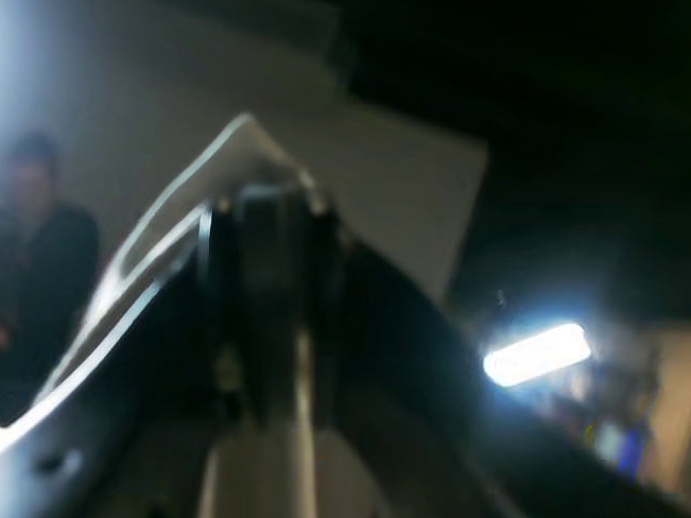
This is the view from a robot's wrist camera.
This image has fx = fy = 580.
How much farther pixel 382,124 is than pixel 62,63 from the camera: 53cm.
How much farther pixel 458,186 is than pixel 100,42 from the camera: 60cm.
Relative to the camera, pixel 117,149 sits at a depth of 237cm.
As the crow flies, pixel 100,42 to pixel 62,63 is 18cm.
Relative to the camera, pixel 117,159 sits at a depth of 236cm.
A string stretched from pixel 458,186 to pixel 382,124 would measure 49cm.
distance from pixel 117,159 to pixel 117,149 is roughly 4cm
